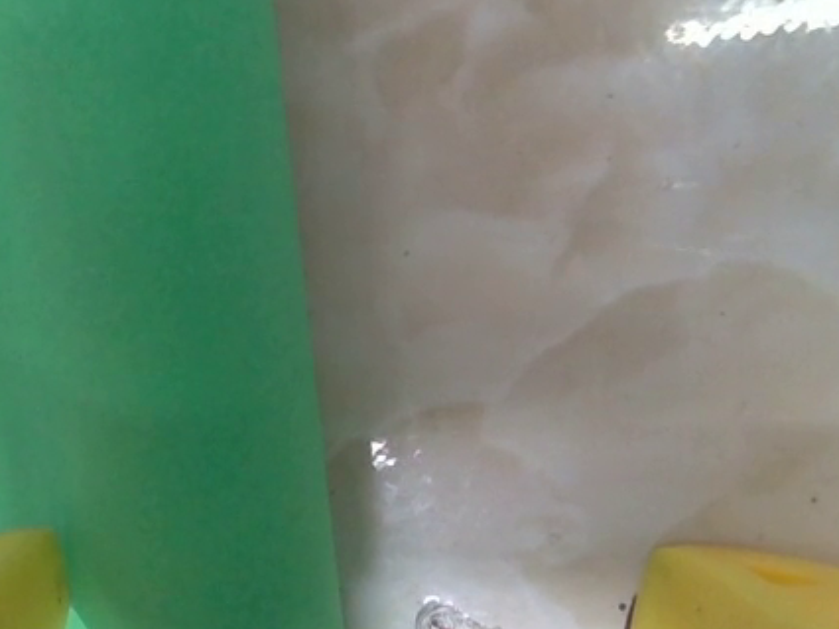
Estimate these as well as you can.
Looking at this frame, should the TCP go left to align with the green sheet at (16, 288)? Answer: yes
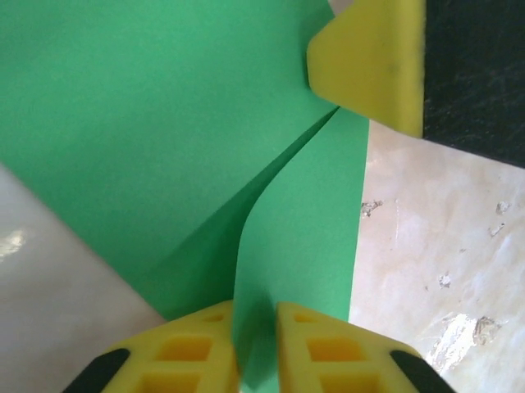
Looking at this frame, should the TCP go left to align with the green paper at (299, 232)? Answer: no
